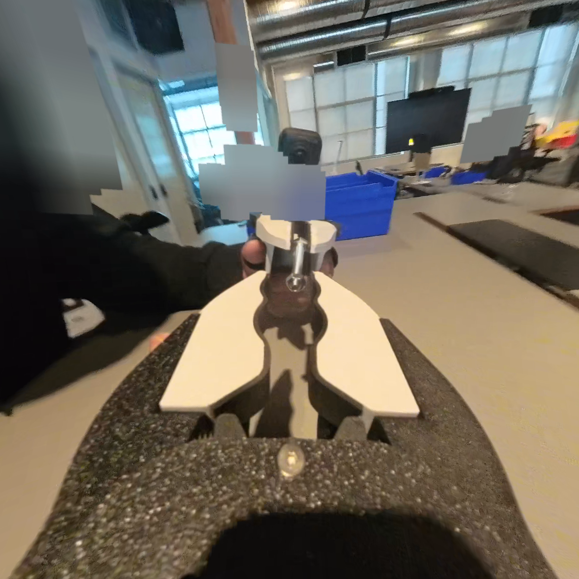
**Question:** Checking: how far is pixel (360, 26) from pixel (457, 291)? Give it in cm. Roughly is fine. Reply in plain English.
**Answer:** Somewhere around 558 centimetres.

**Question:** Checking: how far is pixel (517, 274) from pixel (386, 280)? Give it in cm. Roughly is fine. Reply in plain English.
**Answer:** Somewhere around 16 centimetres.

**Question:** Checking: how far is pixel (334, 567) from pixel (451, 280)? Give it in cm. Roughly is fine. Reply in plain English.
**Answer:** Somewhere around 35 centimetres.

